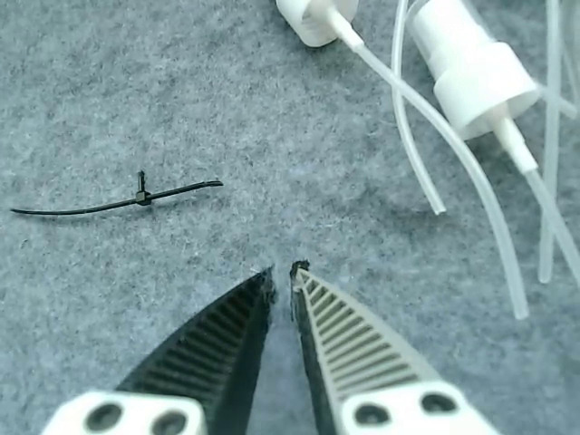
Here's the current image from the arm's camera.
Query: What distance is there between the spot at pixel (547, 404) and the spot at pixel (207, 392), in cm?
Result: Estimated: 9.1 cm.
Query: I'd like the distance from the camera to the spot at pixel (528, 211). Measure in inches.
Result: I'd say 4.6 in.
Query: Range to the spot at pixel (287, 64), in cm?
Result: Maybe 14.8 cm.
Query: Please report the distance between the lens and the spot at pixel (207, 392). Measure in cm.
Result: Approximately 8.4 cm.
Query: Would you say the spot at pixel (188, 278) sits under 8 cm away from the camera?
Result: nope
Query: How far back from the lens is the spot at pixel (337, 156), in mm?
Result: Maybe 138 mm.
